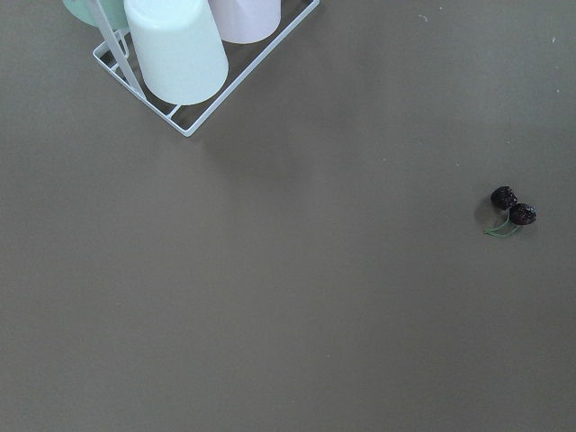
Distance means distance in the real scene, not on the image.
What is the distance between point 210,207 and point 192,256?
53 millimetres

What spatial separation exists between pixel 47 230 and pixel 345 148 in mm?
316

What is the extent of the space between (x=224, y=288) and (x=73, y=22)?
1.095 ft

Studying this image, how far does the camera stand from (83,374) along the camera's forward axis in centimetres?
39.1

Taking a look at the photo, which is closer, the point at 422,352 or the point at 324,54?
the point at 422,352

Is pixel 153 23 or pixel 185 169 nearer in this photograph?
pixel 153 23

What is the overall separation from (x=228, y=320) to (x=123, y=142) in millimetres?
213

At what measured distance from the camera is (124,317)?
404 millimetres

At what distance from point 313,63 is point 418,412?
386 mm

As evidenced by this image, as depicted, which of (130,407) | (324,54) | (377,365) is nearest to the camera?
(130,407)

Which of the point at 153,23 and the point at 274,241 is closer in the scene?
the point at 153,23

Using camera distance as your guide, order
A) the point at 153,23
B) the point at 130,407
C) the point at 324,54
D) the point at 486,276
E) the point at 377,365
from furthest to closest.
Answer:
the point at 324,54
the point at 486,276
the point at 377,365
the point at 130,407
the point at 153,23

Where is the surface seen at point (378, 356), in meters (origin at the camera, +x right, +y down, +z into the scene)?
(0.090, 0.139, 0.421)

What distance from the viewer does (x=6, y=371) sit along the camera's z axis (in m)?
0.386

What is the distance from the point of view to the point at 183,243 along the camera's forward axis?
42.3 cm

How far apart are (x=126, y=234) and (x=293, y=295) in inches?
7.04

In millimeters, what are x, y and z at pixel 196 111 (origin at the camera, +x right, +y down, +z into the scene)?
(-98, -115, 449)

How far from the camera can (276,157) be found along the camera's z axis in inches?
17.69

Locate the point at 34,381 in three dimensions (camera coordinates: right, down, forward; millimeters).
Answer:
(-235, 151, 386)

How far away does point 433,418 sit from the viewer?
1.361 ft

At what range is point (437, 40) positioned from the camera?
0.495m

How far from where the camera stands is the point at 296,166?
449mm

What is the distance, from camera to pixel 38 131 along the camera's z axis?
1.409 ft
